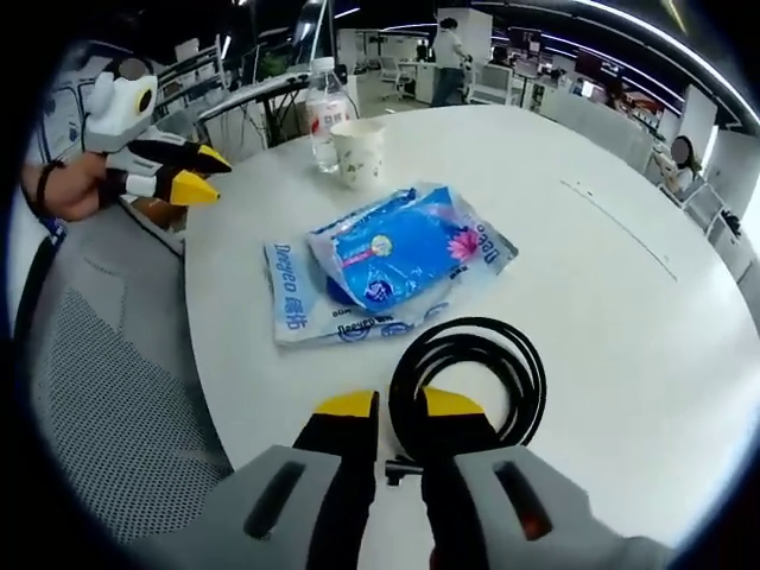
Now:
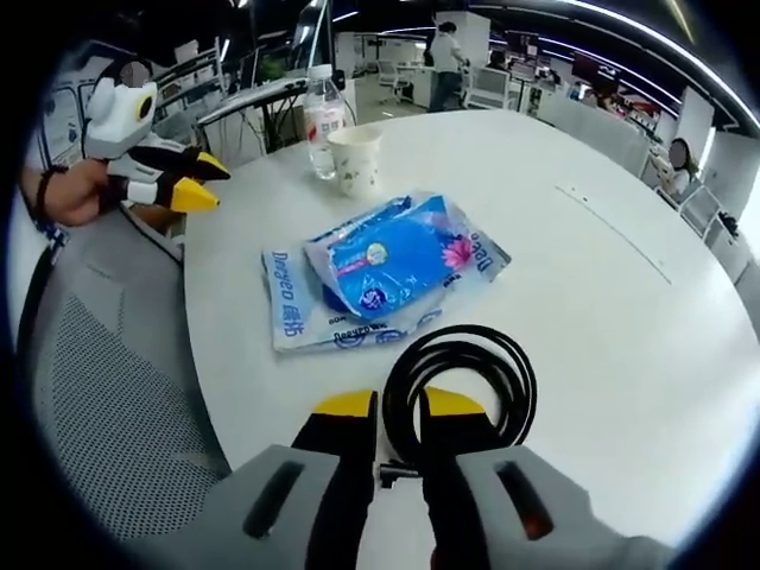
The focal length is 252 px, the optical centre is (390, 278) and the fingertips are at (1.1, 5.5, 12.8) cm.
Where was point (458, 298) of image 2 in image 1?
[465, 290]
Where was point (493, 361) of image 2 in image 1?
[501, 355]
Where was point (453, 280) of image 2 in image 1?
[459, 272]
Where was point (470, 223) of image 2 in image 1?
[476, 215]
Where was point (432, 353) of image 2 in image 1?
[439, 346]
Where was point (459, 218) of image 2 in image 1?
[465, 210]
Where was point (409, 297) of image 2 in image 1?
[415, 289]
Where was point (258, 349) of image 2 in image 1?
[261, 343]
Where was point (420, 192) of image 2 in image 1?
[425, 184]
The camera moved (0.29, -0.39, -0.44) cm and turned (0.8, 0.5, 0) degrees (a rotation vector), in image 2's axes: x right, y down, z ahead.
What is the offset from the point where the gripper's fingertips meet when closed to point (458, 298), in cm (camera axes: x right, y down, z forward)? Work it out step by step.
Same point in image 1: (465, 290)
Lens distortion: small
Without the rotation = (465, 290) rotated by (-0.8, -0.5, 0) degrees = (463, 293)
Parallax in x = 463 − 458 = 5 px, too small to triangulate
Depth by eye ≈ 20.8 cm
Right of the camera ≈ 5.8 cm
Down from the camera ≈ 1.7 cm
From the fingertips = (right, down, depth) − fingertips = (5.8, 1.7, 20.8) − (1.1, 5.5, 12.8) = (4.7, -3.8, 8.0) cm
Would the fingertips close on that exact spot? no
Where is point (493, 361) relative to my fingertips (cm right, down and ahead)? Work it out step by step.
Same point in image 1: (501, 355)
Lens distortion: small
Without the rotation = (501, 355) rotated by (-0.8, -0.5, 0) degrees = (499, 359)
Parallax in x = 499 − 493 = 6 px, too small to triangulate
Depth by eye ≈ 17.0 cm
Right of the camera ≈ 7.7 cm
Down from the camera ≈ 6.3 cm
From the fingertips = (right, down, depth) − fingertips = (7.7, 6.3, 17.0) − (1.1, 5.5, 12.8) = (6.6, 0.8, 4.2) cm
Would the fingertips close on that exact spot? no
